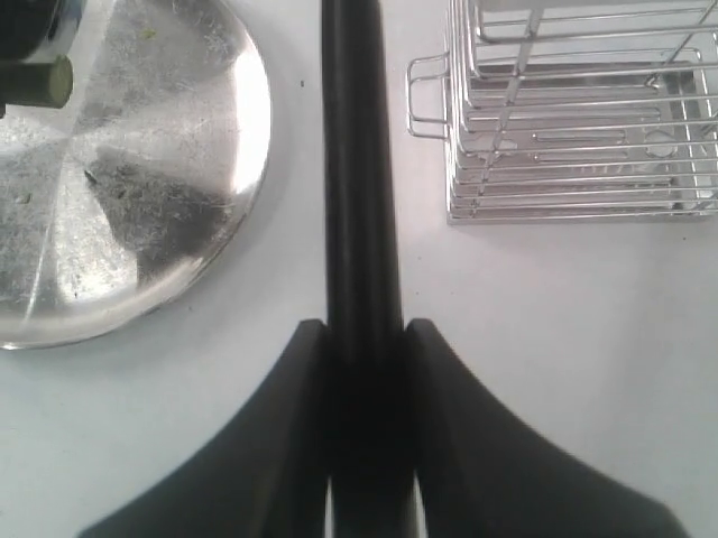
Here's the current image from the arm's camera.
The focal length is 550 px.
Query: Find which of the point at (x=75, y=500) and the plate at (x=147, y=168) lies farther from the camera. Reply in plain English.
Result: Looking at the point at (x=75, y=500) and the plate at (x=147, y=168), the one further back is the plate at (x=147, y=168).
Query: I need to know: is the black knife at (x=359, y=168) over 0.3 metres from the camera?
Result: No
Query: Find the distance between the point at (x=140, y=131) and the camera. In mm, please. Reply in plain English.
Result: From where the picture was taken, the point at (x=140, y=131) is about 368 millimetres away.
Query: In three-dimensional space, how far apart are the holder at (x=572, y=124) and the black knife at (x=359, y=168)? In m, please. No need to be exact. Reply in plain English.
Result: Taking depth into account, the holder at (x=572, y=124) and the black knife at (x=359, y=168) are 0.29 metres apart.
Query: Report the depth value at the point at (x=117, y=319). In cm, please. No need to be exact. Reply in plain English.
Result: The distance from the camera to the point at (x=117, y=319) is 32 centimetres.
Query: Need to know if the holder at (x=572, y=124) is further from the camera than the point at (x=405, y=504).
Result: Yes
